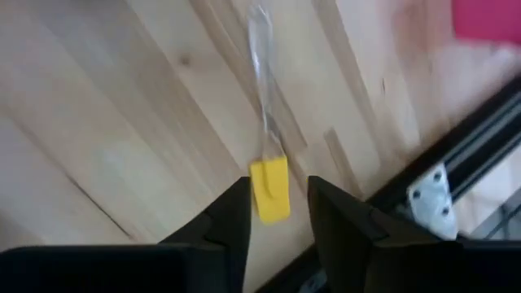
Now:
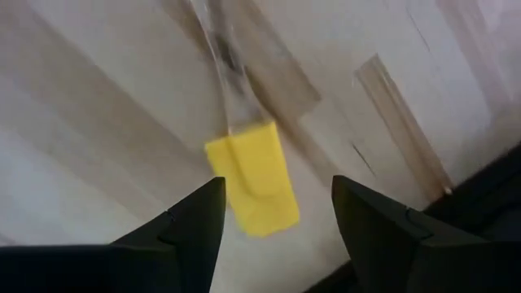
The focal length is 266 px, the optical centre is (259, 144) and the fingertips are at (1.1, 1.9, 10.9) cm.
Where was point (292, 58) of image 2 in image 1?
[297, 124]
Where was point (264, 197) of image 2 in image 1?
[275, 198]
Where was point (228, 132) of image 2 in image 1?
[262, 160]
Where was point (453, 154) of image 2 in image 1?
[365, 180]
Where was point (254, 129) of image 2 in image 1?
[276, 159]
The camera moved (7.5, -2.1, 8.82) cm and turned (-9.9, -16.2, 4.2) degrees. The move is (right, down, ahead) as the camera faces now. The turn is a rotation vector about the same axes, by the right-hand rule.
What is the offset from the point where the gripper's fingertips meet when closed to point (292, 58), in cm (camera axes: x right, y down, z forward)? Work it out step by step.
Match in image 1: (297, 124)
Lens distortion: small
Corrected for the turn = (297, 124) rotated by (9.9, 16.2, -4.2) degrees = (378, 66)
Disparity in x = 378 − 292 = 86 px
Pixels from centre = 378 − 259 = 119 px
Depth = (focal length × move right − pixels from centre × move ahead) ÷ disparity = (266 × 7.5 − 119 × 8.82) ÷ 86 = (1995 − 1049.58) ÷ 86 = 945.42 ÷ 86 = 11.0 cm
Right of the camera = (x − centre x) × depth ÷ focal length = (292 − 259) × 11.0 ÷ 266 = 1.4 cm
Down from the camera = (y − centre y) × depth ÷ focal length = (58 − 144) × 11.0 ÷ 266 = -3.6 cm
Offset = (right, down, depth) − fingertips = (1.4, -3.6, 11.0) − (1.1, 1.9, 10.9) = (0.3, -5.5, 0.1) cm
Is that point where the fingertips would close? no
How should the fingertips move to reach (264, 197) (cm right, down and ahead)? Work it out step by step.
Match in image 1: (275, 198)
Lens distortion: small
Corrected for the turn = (275, 198) rotated by (9.9, 16.2, -4.2) degrees = (355, 149)
Disparity in x = 355 − 264 = 91 px
Pixels from centre = 355 − 259 = 96 px
Depth = (focal length × move right − pixels from centre × move ahead) ÷ disparity = (266 × 7.5 − 96 × 8.82) ÷ 91 = (1995 − 846.72) ÷ 91 = 1148.28 ÷ 91 = 12.6 cm
Right of the camera = (x − centre x) × depth ÷ focal length = (264 − 259) × 12.6 ÷ 266 = 0.2 cm
Down from the camera = (y − centre y) × depth ÷ focal length = (197 − 144) × 12.6 ÷ 266 = 2.5 cm
Offset = (right, down, depth) − fingertips = (0.2, 2.5, 12.6) − (1.1, 1.9, 10.9) = (-0.9, 0.6, 1.7) cm
Is that point where the fingertips would close? maybe
